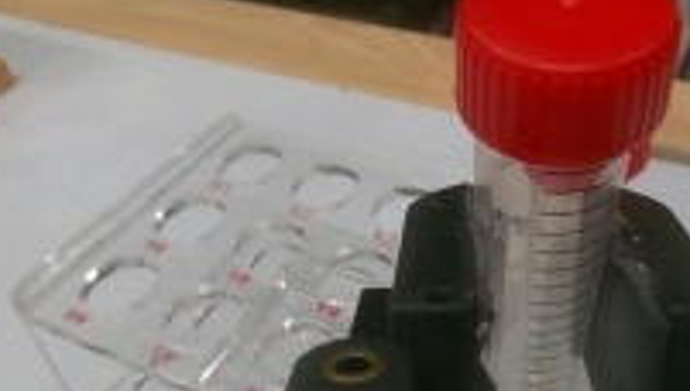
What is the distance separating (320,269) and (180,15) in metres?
0.368

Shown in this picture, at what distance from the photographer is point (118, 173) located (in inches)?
13.18

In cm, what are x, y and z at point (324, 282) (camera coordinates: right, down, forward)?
(-0.4, 2.0, 16.8)

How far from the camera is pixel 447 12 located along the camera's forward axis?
1751 mm

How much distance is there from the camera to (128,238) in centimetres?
18.7

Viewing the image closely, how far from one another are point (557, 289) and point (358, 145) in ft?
0.828

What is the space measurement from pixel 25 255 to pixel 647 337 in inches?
10.80

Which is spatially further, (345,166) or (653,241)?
(345,166)

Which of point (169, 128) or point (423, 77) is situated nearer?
point (169, 128)

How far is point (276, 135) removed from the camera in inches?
8.41

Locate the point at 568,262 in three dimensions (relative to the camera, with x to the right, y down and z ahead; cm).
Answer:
(2.3, 0.7, 7.4)

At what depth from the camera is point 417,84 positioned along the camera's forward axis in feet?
1.307

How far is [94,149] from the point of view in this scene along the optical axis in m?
0.351

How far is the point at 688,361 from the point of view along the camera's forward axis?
6.8 centimetres

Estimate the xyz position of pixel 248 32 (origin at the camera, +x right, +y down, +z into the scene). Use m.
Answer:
(-0.056, -0.099, 0.469)

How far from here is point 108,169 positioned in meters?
0.339

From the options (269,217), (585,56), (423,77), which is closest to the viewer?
(585,56)

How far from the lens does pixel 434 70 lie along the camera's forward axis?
1.341ft

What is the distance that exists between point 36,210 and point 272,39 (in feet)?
0.620

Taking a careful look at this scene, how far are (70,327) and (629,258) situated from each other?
5.05 inches

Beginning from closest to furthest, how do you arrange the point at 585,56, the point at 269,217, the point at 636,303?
the point at 585,56
the point at 636,303
the point at 269,217

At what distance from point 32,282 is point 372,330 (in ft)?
0.377
